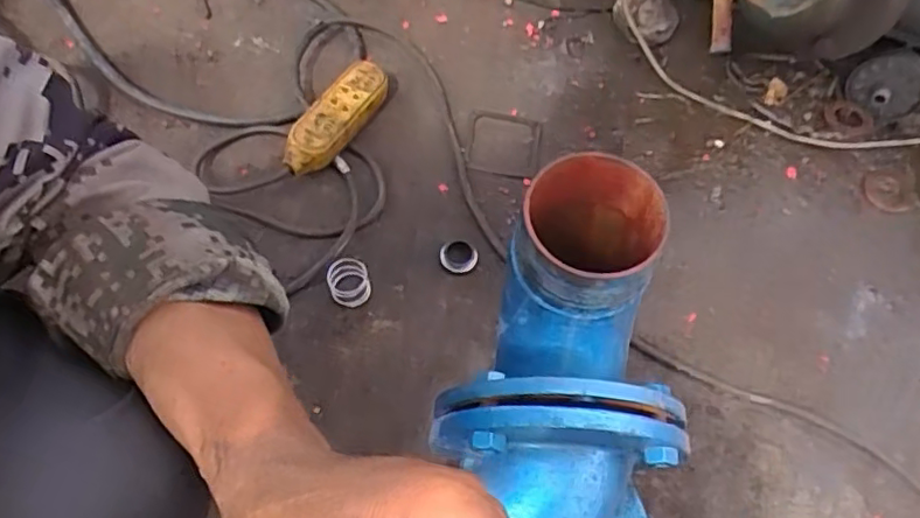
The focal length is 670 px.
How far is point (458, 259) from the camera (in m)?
0.78
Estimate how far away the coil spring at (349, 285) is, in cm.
75.4
